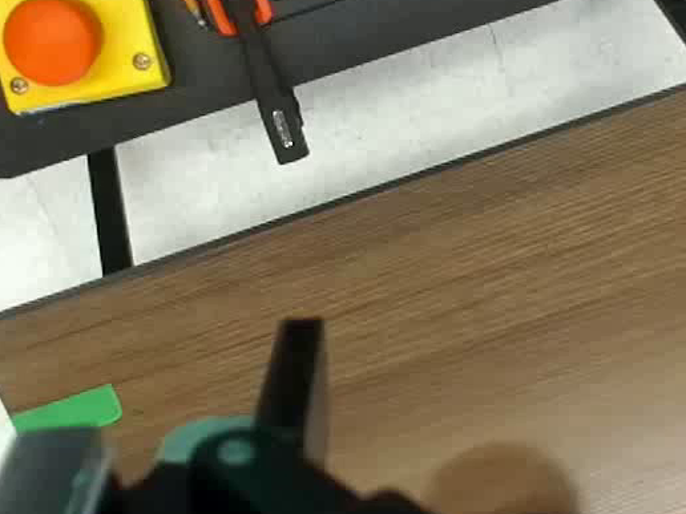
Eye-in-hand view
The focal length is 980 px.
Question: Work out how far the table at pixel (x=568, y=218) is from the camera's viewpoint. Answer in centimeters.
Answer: Somewhere near 57.5 centimeters.

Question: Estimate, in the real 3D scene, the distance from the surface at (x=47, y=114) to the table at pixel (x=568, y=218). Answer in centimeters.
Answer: The distance is about 29.7 centimeters.

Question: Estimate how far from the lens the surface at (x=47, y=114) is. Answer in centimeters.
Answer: Estimated at 51.8 centimeters.

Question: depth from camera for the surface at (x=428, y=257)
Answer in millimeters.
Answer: About 576 millimeters.

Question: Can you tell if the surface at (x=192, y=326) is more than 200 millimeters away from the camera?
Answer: Yes.

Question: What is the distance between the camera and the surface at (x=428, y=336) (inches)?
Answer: Roughly 23.3 inches.

